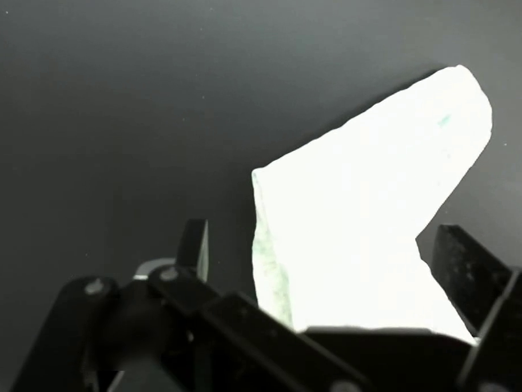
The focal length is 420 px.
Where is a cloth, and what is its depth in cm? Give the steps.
Position in the image: (351, 193)
Edge pixels: (254, 189), (443, 202)
Size in pixels = √((443 - 254)² + (202 - 189)²) = 189 px
Real size ≈ 13.2 cm
Distance from the camera = focal length · real size / size in pixels = 420 · 13.2 / 189 = 29.3 cm
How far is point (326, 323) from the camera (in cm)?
30.7
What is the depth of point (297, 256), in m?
0.305
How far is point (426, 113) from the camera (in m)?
0.277
